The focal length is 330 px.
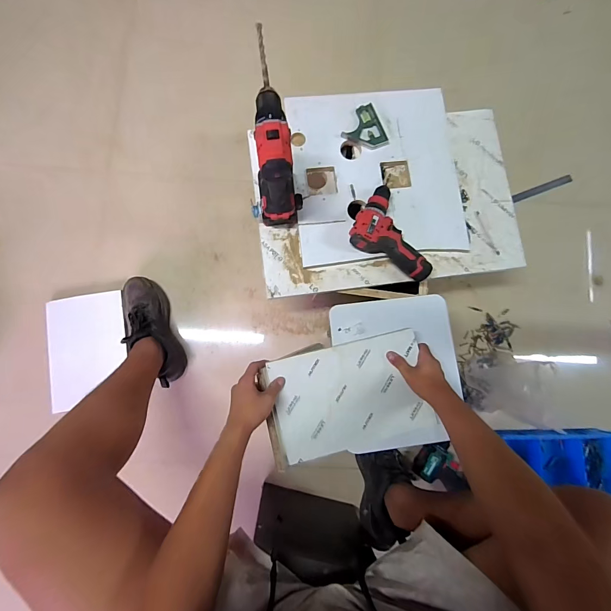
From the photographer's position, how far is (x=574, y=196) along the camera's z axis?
119.6cm

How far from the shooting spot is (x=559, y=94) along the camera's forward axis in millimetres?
1143

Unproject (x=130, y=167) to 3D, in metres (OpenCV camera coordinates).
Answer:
(-0.517, -0.407, 0.982)

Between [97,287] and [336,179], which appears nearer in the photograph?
[336,179]

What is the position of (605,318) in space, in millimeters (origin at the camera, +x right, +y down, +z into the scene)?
(1020, 45, 1128)

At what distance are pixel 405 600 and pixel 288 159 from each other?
0.66 metres

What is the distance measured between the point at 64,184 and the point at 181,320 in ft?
1.71

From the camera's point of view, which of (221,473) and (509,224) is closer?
(221,473)

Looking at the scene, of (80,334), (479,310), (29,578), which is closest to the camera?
(29,578)

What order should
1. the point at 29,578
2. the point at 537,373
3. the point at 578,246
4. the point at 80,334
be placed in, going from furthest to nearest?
the point at 578,246, the point at 80,334, the point at 537,373, the point at 29,578

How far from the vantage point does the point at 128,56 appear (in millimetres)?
1027

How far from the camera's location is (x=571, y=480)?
898 millimetres

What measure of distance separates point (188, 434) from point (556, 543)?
74.8 centimetres

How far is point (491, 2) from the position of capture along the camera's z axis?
3.672ft

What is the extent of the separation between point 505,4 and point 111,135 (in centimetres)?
135.6

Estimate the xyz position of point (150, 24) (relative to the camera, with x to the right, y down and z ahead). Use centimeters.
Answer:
(-48.5, -87.8, 103.8)

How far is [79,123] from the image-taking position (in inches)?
38.74

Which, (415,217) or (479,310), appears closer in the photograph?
(415,217)

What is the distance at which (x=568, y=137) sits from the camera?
3.813ft

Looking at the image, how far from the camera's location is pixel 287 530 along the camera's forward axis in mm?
653

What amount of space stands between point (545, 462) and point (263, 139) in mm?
1065

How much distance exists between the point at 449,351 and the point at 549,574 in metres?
0.43

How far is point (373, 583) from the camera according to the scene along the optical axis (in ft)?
1.64
